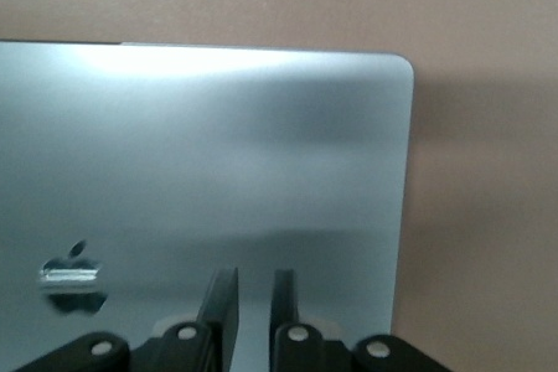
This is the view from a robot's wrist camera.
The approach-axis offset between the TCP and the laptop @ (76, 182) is 5.8 centimetres.
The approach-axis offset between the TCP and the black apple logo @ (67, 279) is 6.1 centimetres.
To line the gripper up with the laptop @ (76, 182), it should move 8.6 centimetres to the left and 2.6 centimetres up.
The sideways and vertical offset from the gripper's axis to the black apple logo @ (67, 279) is 9.4 centimetres to the left and 2.2 centimetres down.
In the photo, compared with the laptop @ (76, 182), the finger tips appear lower.
